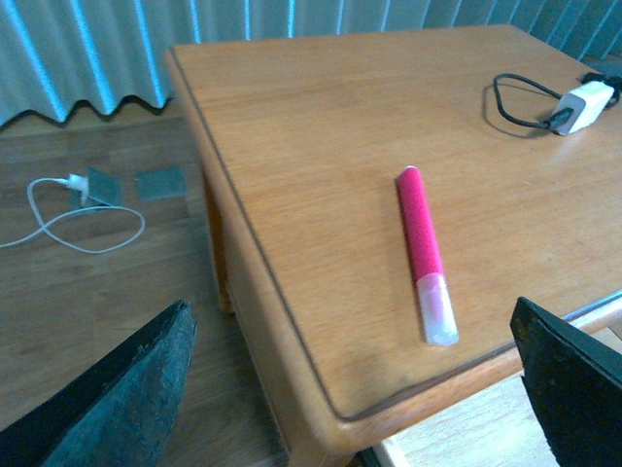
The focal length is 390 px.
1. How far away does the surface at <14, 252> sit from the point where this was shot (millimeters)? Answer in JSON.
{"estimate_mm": 834}
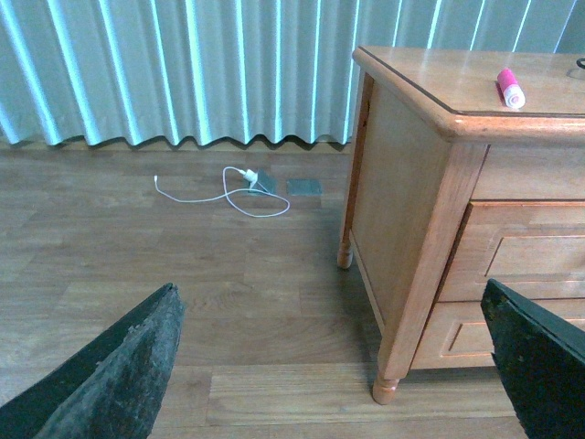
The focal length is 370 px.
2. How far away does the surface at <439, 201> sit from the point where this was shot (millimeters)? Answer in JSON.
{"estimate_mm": 383}
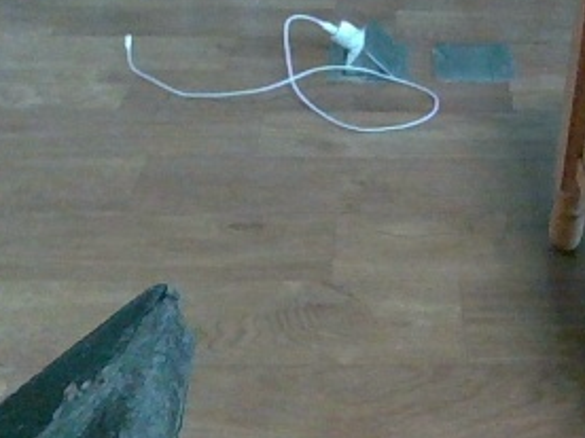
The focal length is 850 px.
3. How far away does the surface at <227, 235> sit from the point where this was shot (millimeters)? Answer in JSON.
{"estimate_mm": 979}
